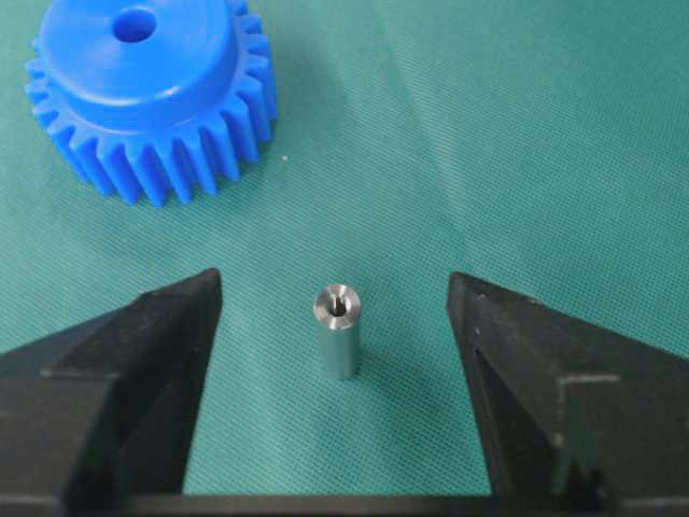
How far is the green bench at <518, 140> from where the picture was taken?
Approx. 246mm.

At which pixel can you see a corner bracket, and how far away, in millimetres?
Not found.

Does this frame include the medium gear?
Yes.

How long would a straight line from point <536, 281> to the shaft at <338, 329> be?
Approx. 84mm.

